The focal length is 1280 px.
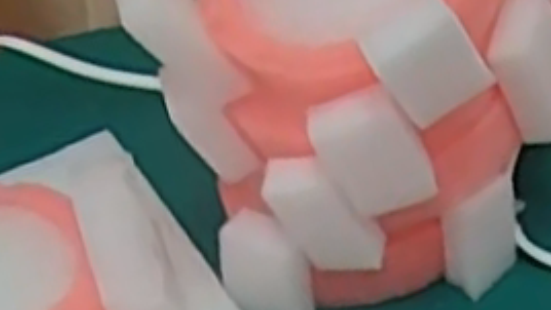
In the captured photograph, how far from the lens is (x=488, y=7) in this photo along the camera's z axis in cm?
39.0

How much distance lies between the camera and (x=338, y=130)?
38.0 centimetres

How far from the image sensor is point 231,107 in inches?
16.64

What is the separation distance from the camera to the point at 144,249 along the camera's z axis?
1.315 ft

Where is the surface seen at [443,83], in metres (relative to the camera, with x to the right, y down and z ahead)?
(0.048, -0.021, 0.365)

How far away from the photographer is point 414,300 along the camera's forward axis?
457 millimetres

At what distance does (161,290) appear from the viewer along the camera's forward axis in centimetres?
40.5

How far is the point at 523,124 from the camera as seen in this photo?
42.0cm

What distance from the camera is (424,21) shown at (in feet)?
1.149

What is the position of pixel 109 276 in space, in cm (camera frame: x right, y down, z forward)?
(-5.1, 3.7, 40.3)

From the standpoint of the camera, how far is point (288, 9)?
1.299 feet

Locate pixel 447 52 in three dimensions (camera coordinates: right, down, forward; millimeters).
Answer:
(48, -29, 357)
